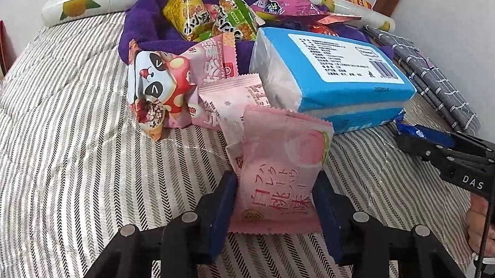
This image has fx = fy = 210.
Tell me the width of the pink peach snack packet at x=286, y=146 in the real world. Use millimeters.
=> Something like 39 millimetres.
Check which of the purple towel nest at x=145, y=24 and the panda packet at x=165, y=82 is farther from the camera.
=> Farther: the purple towel nest
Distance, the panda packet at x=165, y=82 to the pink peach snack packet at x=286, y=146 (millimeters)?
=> Roughly 81 millimetres in a straight line.
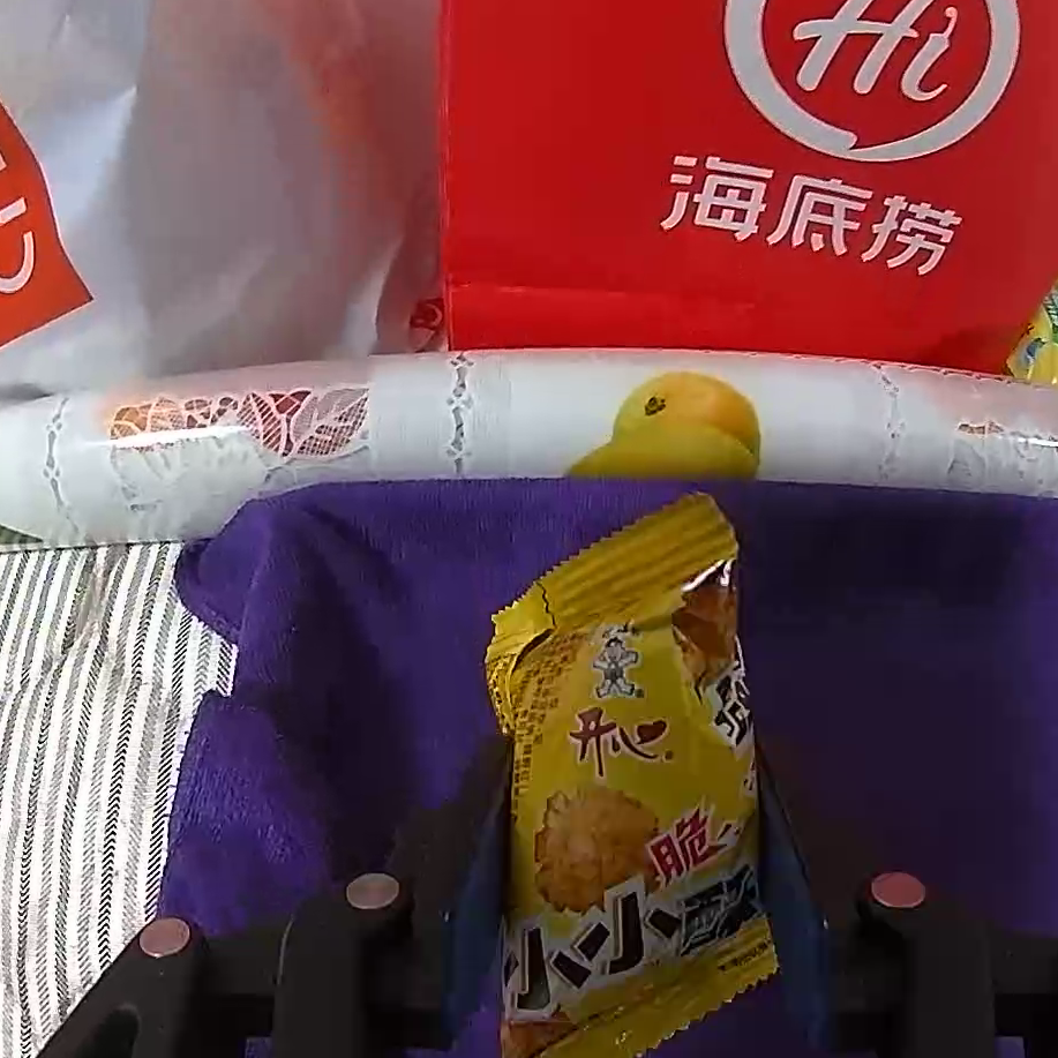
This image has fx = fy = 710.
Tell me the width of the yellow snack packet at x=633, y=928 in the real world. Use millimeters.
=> Something like 34 millimetres.
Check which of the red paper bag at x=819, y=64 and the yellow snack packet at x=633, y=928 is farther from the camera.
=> Farther: the red paper bag
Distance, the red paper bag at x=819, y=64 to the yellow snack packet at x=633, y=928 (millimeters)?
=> Roughly 198 millimetres in a straight line.
